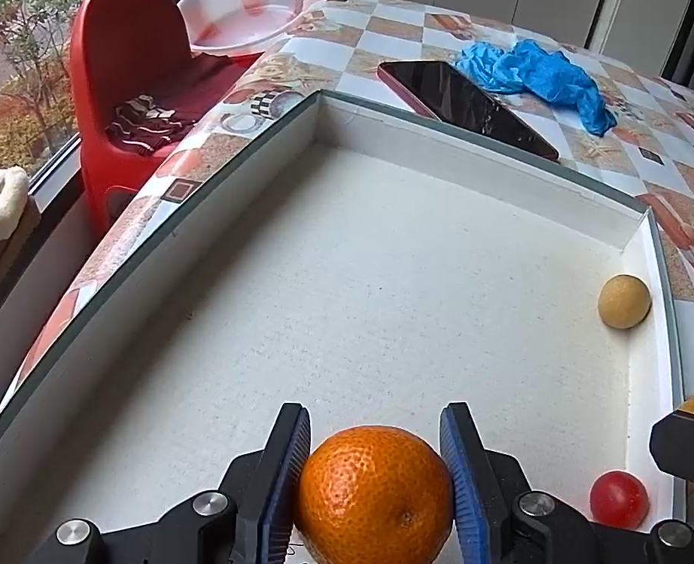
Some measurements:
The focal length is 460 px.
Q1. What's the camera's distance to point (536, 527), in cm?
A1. It's 7 cm away.

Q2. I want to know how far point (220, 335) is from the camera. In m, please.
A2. Roughly 0.18 m.

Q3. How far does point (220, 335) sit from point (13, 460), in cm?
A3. Looks like 10 cm.

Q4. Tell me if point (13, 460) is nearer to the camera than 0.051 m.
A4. No

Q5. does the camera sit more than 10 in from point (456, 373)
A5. No

